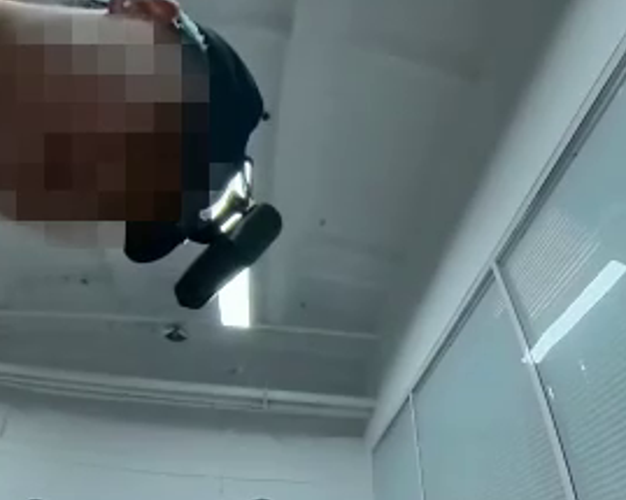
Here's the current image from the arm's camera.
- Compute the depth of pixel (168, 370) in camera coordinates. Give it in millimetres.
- It's 3926 millimetres away.
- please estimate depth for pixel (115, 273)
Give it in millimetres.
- I'd estimate 3719 millimetres.
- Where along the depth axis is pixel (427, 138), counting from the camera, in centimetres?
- That's 262.9 centimetres.
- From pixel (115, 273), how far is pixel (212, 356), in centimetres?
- Around 137.1 centimetres.
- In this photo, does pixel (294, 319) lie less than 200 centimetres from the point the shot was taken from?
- no
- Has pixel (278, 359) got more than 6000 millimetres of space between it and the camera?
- no
